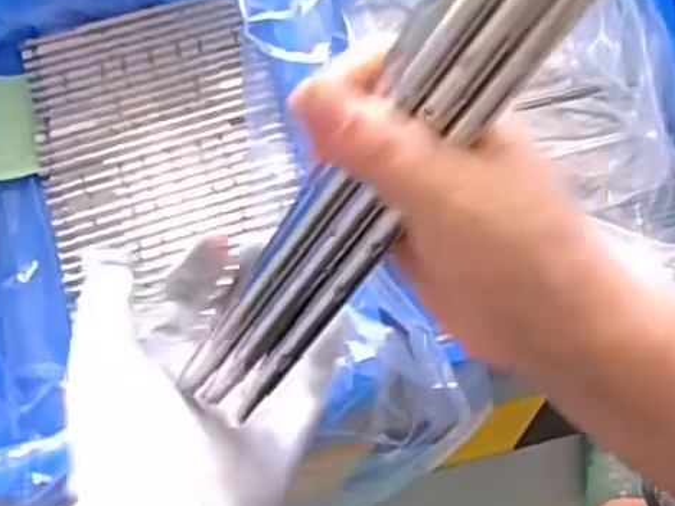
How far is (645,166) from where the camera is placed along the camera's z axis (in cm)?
69.5

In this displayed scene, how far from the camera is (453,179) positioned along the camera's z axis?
214mm

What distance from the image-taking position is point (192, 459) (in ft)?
0.88

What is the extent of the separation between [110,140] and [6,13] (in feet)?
0.46

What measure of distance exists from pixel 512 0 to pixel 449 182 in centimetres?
5.0

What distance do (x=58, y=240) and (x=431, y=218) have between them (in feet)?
1.69

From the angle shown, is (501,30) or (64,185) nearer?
(501,30)

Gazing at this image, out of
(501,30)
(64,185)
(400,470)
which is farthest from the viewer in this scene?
(64,185)

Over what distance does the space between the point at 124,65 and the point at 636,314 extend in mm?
574

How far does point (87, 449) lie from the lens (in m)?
0.27

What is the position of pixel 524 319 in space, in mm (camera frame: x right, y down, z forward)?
(54, 19, 230)

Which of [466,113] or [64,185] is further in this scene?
[64,185]

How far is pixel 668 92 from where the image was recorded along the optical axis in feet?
2.27

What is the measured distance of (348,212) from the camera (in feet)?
0.80

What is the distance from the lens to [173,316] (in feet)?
1.06

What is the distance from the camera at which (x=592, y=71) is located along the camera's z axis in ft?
2.31

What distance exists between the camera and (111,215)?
2.179 feet

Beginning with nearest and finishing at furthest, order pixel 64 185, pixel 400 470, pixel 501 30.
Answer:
pixel 501 30
pixel 400 470
pixel 64 185

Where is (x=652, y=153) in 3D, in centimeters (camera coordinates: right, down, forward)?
(27.3, -8.6, 68.5)

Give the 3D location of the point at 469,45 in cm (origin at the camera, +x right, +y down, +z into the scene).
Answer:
(3.6, -5.6, 21.4)

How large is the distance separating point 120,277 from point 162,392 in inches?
1.86

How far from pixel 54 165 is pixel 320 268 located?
492 millimetres
